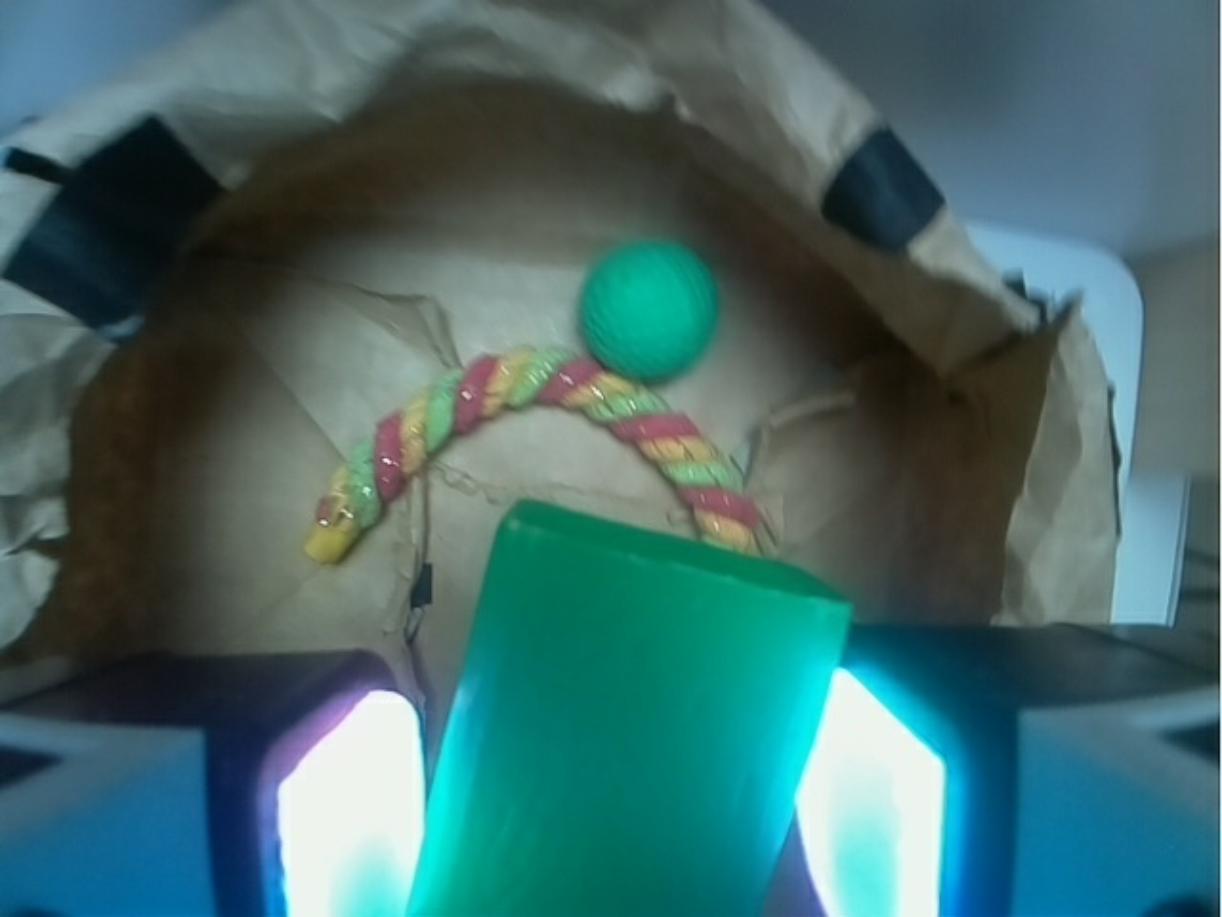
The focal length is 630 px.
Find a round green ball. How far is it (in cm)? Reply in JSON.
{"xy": [650, 308], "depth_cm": 17.6}
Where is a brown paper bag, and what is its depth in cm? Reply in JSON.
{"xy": [575, 77], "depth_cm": 12.3}
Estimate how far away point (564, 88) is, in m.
0.126
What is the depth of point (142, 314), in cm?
11.4
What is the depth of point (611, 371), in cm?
19.2
